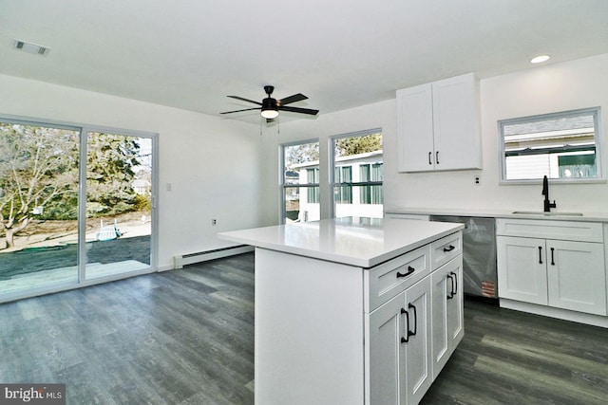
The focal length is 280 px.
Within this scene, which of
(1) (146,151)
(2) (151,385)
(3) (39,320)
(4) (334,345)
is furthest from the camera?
(1) (146,151)

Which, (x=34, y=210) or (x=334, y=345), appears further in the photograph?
(x=34, y=210)

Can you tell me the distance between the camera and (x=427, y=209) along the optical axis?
3701mm

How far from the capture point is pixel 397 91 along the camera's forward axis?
3762mm

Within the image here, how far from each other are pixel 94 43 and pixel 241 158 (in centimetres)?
314

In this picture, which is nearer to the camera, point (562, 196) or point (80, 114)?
point (562, 196)

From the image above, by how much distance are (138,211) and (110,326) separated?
2042 mm

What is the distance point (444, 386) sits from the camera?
170 cm

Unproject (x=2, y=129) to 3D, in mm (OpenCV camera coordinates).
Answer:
(-3375, -819, 3170)

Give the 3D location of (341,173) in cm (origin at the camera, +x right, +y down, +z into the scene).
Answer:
(65, -51, 489)

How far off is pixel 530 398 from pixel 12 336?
3.79 meters

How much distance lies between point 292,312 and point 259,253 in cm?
34

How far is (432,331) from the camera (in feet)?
5.13

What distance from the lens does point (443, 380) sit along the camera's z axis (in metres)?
1.75

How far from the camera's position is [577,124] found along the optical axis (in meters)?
2.96

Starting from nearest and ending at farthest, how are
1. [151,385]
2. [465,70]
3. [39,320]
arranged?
[151,385] → [39,320] → [465,70]

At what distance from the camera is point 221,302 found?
10.0ft

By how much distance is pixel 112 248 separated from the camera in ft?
13.0

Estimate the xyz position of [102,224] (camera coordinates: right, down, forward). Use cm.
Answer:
(-274, 30, 384)

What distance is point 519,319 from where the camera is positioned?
2.62m

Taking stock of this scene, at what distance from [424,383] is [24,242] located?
4.32m

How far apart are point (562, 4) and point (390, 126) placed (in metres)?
2.23
